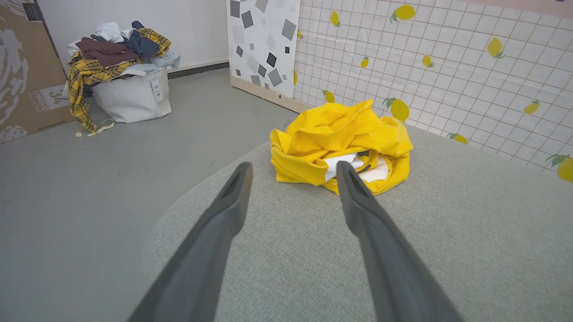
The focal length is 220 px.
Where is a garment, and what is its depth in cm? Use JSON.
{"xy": [342, 145], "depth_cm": 29.1}
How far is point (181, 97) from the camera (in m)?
1.438
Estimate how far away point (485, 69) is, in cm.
71.3
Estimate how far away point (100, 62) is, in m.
0.897
